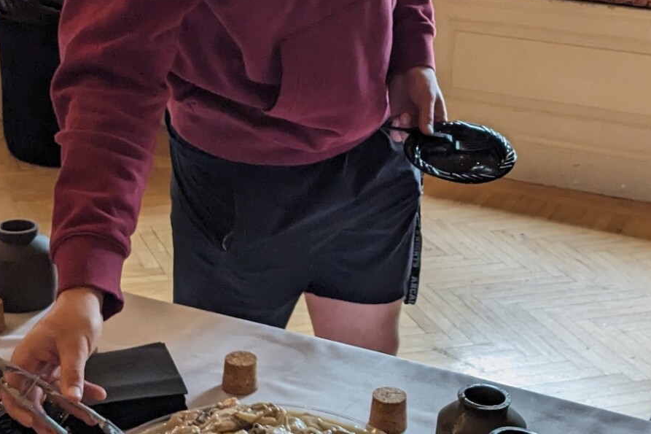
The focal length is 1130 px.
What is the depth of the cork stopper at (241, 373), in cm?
131.9
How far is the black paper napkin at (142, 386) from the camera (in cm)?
126.4
